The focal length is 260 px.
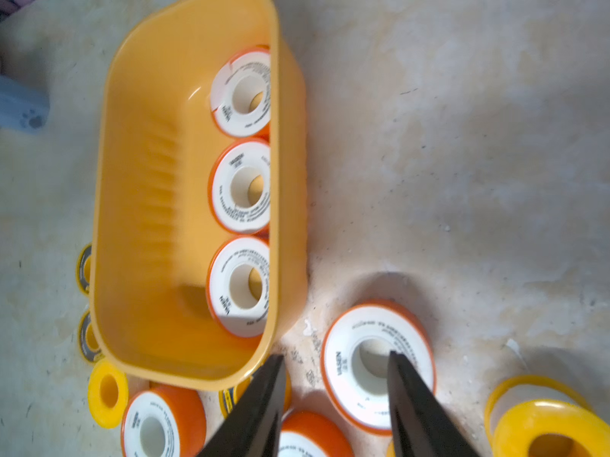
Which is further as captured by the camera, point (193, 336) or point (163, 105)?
point (163, 105)

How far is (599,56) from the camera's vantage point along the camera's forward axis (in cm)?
13.4

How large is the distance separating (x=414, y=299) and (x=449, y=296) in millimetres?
22

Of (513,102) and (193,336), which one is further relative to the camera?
(193,336)

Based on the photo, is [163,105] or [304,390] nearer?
[304,390]

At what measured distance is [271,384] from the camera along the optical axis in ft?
0.267

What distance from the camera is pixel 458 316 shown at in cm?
15.8

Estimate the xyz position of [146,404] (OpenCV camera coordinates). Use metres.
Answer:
(-0.134, 0.140, 0.234)

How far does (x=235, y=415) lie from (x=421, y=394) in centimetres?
5.1

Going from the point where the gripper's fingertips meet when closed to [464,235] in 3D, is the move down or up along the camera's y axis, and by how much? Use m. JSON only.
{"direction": "up", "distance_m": 0.045}

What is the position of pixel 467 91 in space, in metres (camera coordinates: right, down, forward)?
(0.111, -0.086, 0.163)

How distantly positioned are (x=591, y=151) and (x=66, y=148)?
0.537 meters

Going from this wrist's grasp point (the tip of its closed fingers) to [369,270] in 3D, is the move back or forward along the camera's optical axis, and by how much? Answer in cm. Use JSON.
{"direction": "forward", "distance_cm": 8.8}

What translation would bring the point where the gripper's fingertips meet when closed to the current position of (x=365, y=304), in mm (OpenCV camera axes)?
(32, -3, 69)

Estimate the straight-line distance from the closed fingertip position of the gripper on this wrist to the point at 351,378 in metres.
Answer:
0.084

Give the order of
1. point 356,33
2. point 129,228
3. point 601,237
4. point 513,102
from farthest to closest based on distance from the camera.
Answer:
point 129,228 → point 356,33 → point 513,102 → point 601,237

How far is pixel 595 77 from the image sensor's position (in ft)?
0.441

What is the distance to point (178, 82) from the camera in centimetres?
24.9

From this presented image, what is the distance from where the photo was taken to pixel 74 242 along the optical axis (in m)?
0.342

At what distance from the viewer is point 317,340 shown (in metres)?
0.198

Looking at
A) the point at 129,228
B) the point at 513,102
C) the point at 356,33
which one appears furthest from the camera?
the point at 129,228

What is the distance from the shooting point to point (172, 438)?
220 mm

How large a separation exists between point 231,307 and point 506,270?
0.617 feet

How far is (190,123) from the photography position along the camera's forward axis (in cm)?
26.1

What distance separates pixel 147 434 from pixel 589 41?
1.369ft

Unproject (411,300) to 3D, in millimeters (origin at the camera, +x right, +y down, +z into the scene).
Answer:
(73, 46, 171)

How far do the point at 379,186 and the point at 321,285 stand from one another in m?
0.083
